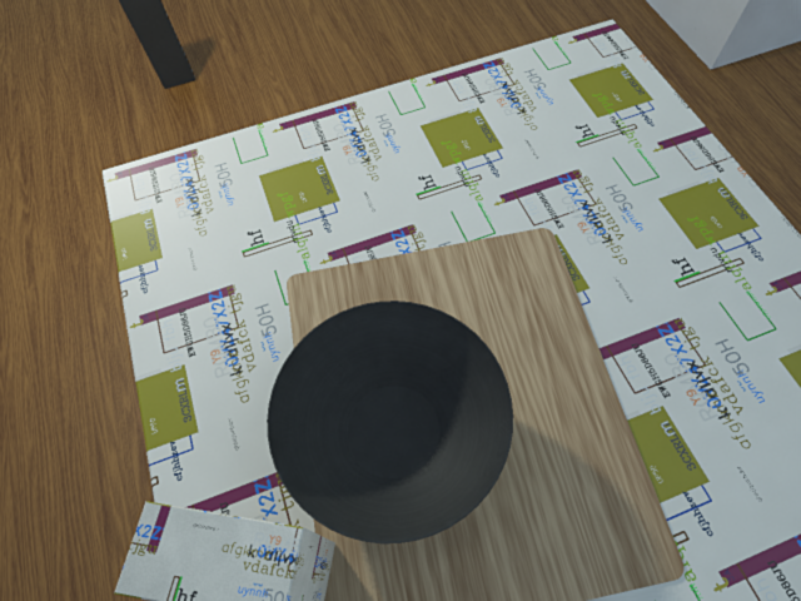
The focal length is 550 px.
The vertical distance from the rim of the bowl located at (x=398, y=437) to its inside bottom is 56mm.
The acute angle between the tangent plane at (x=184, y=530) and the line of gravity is 90°.
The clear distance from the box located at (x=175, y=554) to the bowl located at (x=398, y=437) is 6mm.
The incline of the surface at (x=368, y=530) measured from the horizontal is 59°.
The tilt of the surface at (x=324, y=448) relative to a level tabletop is 39°.
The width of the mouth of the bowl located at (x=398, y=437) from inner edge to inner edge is 166mm.
